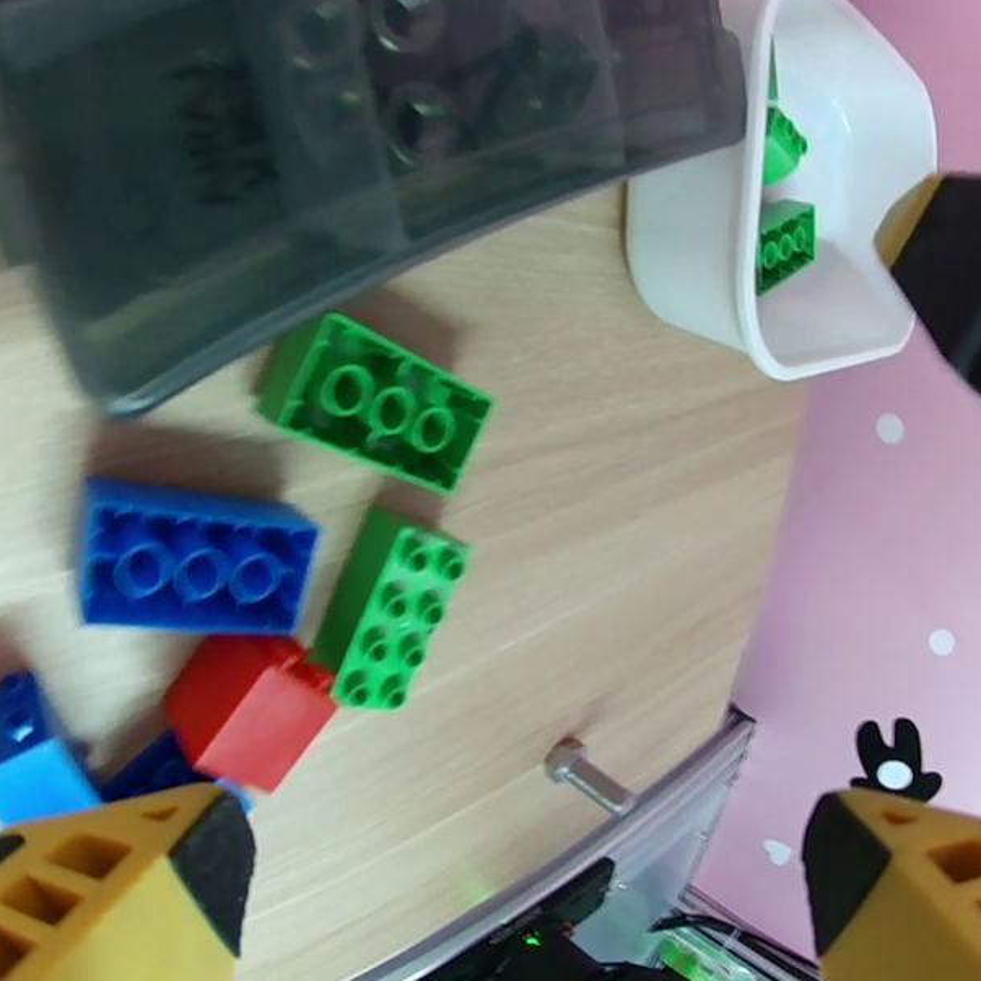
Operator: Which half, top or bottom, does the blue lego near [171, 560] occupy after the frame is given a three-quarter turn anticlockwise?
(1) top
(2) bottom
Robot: (1)
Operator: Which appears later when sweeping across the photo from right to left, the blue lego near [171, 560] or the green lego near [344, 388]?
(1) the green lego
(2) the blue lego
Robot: (2)
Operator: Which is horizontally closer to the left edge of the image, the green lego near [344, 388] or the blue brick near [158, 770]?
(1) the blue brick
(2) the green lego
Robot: (1)
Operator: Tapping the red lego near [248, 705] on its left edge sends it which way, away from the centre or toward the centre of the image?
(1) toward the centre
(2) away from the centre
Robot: (1)
